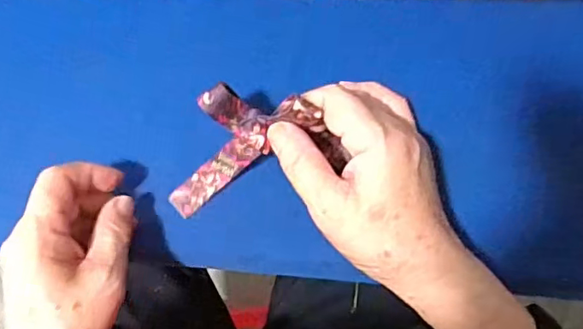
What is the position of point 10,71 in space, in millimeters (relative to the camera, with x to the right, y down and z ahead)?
(-216, -71, 397)

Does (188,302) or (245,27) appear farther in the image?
(188,302)

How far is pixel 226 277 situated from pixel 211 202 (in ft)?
2.413

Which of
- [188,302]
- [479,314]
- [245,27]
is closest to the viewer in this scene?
[479,314]

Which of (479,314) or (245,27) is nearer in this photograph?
(479,314)

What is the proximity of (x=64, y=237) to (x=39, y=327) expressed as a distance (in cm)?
5.3

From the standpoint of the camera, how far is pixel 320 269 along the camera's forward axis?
0.371 metres

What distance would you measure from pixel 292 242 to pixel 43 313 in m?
0.170

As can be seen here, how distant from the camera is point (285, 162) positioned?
0.332 metres

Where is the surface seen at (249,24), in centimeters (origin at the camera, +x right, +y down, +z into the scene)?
(-3.3, -10.1, 40.3)

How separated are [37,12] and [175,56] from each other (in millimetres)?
114

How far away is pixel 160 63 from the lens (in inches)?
15.72

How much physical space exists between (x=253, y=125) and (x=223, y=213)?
7.2 centimetres

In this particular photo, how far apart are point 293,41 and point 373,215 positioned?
15.5cm

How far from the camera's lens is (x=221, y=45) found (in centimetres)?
40.2

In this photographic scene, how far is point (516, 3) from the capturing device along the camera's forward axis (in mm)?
412

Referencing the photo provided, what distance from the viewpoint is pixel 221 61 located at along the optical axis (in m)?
0.402

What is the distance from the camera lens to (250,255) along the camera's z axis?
378mm

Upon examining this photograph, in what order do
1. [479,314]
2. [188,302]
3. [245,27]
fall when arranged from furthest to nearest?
[188,302], [245,27], [479,314]

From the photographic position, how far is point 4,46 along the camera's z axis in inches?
15.70

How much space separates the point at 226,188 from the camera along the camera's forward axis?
0.380 m

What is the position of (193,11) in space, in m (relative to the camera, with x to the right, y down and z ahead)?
(-0.074, -0.111, 0.402)

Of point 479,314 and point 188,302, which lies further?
point 188,302
